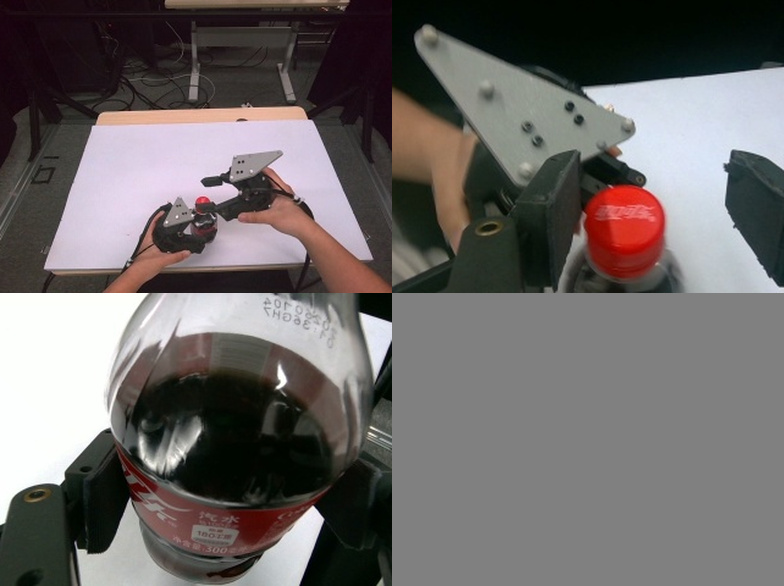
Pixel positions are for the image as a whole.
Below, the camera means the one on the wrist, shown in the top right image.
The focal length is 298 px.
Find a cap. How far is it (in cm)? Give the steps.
Position in the image: (624, 227)
Edges: (625, 185), (625, 279)
Size in pixels = 279 - 185 = 94 px
Physical size ~ 3.9 cm
Depth = focal length * physical size / size in pixels = 298 * 3.9 / 94 = 12.4 cm
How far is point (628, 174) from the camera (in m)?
0.20
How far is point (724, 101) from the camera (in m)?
0.49
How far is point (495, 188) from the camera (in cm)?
16.1
